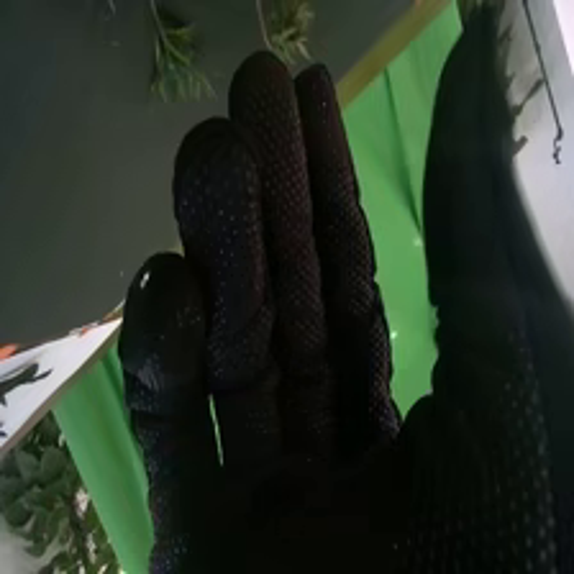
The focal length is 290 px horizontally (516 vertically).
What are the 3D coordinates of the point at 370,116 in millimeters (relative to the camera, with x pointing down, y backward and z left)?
(-390, -1189, -331)

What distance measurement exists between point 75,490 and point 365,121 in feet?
8.804

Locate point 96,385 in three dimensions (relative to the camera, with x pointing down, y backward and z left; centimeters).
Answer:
(25.1, -127.3, 85.9)

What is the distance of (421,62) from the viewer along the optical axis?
1240mm

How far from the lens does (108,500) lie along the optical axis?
49.38 inches

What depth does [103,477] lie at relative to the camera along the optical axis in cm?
125.5

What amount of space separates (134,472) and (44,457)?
1617mm

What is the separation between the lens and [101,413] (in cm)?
127.1

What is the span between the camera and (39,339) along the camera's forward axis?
0.254m

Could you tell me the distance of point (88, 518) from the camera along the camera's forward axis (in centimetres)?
233.5

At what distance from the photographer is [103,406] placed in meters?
1.278

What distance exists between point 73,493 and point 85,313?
2717mm

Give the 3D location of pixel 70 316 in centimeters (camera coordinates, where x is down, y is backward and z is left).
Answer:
(1.7, -26.9, 20.6)

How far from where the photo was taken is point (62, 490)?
2301mm

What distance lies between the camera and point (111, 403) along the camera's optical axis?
1.291 m
